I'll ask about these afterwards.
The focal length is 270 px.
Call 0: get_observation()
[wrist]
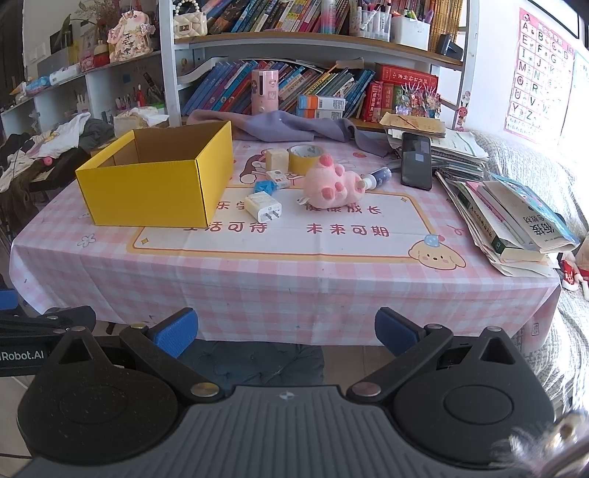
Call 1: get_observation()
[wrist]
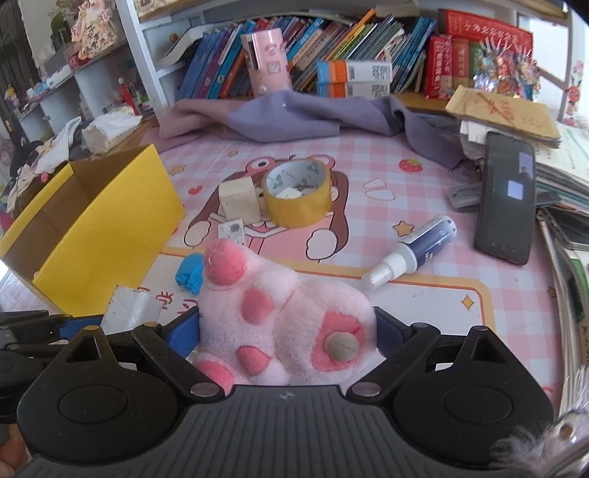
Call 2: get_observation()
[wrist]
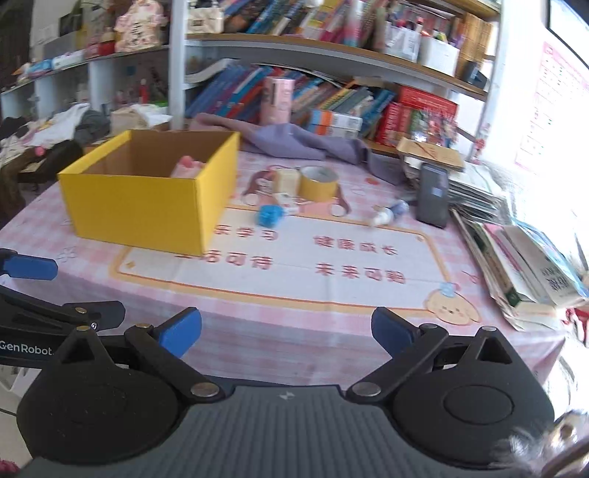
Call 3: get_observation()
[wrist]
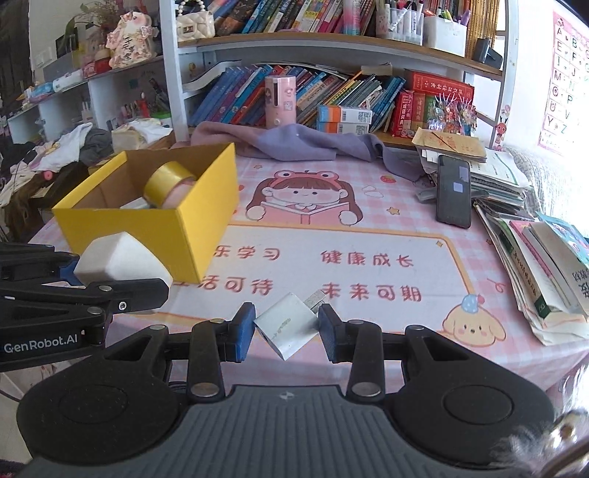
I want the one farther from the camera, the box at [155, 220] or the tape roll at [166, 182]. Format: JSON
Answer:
{"value": "tape roll"}
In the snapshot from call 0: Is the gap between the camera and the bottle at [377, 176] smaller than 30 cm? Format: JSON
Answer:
{"value": false}
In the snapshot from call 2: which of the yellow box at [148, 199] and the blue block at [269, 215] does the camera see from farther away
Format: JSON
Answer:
{"value": "blue block"}
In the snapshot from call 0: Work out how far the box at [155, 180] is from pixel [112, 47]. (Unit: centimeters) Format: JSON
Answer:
{"value_cm": 79.1}
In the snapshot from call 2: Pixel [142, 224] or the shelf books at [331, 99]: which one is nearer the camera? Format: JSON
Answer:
{"value": "pixel [142, 224]"}
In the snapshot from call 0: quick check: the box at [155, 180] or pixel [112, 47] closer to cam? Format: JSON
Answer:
{"value": "box at [155, 180]"}
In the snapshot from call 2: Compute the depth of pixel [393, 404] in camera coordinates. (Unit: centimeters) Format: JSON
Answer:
{"value_cm": 5.1}
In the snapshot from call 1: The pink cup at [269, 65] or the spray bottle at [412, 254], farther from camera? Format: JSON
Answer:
{"value": "pink cup"}
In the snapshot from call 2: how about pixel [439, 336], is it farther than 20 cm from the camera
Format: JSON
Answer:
{"value": false}
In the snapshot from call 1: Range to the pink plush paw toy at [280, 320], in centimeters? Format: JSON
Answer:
{"value_cm": 11.5}
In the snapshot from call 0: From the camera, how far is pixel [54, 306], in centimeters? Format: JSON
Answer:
{"value_cm": 53.0}
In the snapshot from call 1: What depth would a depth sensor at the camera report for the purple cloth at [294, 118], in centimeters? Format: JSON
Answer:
{"value_cm": 45.1}
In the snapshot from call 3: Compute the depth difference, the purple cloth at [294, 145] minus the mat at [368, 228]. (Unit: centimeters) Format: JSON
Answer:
{"value_cm": 18.8}
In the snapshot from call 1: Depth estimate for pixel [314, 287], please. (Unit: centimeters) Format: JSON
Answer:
{"value_cm": 11.9}
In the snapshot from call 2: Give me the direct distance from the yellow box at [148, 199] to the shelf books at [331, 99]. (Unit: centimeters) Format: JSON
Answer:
{"value_cm": 65.3}
